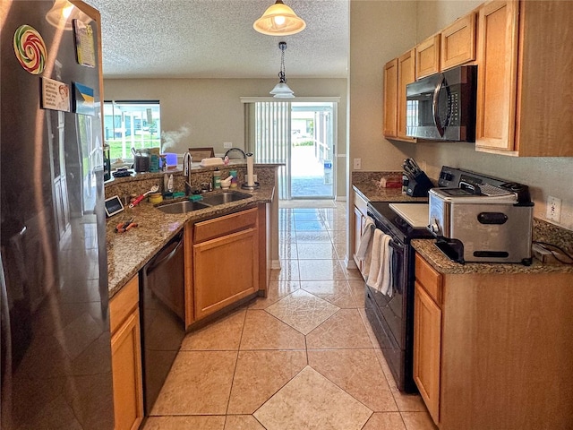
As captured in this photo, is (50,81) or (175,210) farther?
(175,210)

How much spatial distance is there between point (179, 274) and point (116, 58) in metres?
4.89

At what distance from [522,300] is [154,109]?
764cm

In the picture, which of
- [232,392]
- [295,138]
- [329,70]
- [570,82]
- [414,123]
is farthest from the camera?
[295,138]

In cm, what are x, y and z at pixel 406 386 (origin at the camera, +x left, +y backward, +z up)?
(-63, -225, -90)

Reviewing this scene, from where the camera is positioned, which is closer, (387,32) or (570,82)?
(570,82)

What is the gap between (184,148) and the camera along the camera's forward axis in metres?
8.19

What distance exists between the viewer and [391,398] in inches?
87.5

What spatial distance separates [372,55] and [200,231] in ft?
7.90

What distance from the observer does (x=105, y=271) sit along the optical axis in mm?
1322

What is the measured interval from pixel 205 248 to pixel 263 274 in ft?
2.65

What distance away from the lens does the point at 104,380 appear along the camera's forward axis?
1325 millimetres

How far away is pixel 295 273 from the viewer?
4.23 m

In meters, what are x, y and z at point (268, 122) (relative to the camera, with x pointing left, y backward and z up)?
(0.35, -8.16, 1.77)

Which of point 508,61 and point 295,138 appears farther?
point 295,138

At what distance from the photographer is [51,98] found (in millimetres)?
959

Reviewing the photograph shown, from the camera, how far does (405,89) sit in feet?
11.0

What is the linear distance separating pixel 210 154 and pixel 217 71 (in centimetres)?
325

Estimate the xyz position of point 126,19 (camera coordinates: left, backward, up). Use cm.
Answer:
(164, -438, 201)

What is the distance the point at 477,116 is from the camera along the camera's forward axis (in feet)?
6.82

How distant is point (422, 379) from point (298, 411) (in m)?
0.63

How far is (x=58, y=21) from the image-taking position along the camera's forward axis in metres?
0.99

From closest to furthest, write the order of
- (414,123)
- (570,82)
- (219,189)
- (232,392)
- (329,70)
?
1. (570,82)
2. (232,392)
3. (414,123)
4. (219,189)
5. (329,70)
